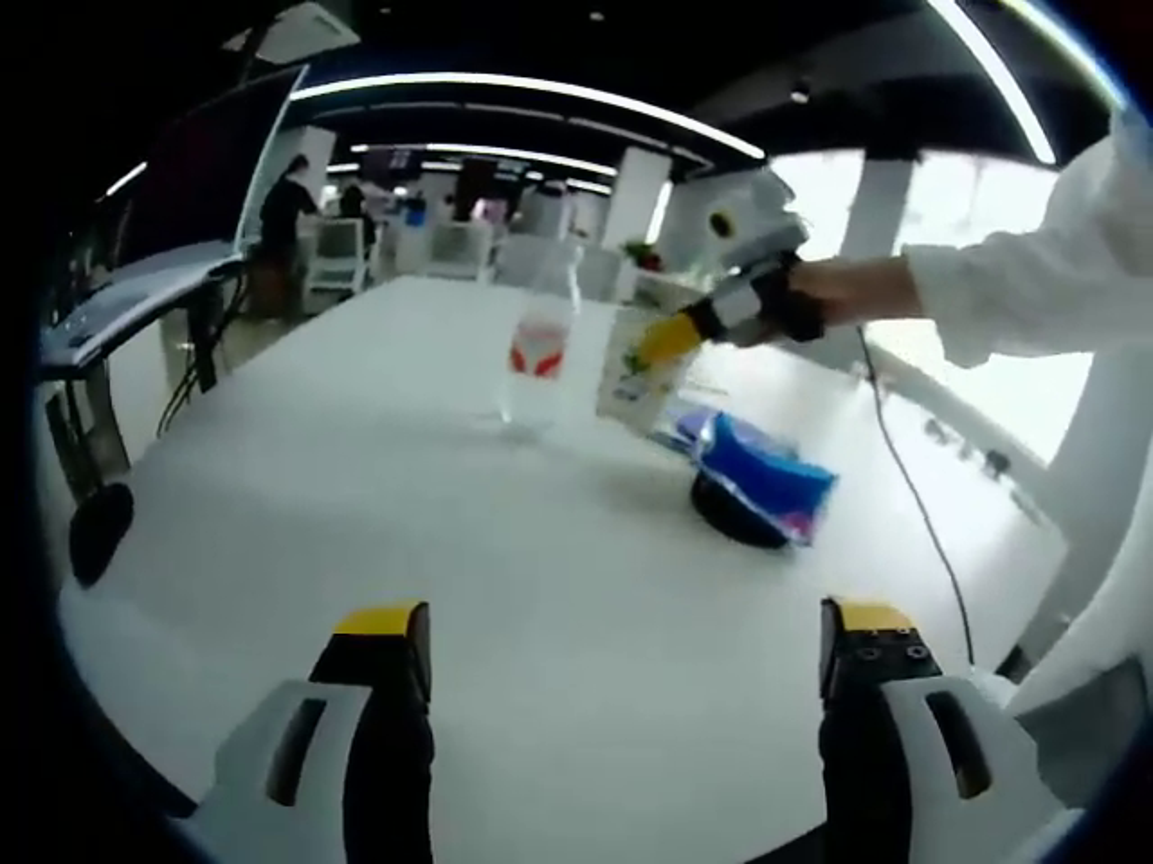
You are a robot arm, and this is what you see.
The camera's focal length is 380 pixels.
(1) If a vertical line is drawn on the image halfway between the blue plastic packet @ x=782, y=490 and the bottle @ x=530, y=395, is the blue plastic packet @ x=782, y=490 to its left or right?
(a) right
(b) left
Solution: a
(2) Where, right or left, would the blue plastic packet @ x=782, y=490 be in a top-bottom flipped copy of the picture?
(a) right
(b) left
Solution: a
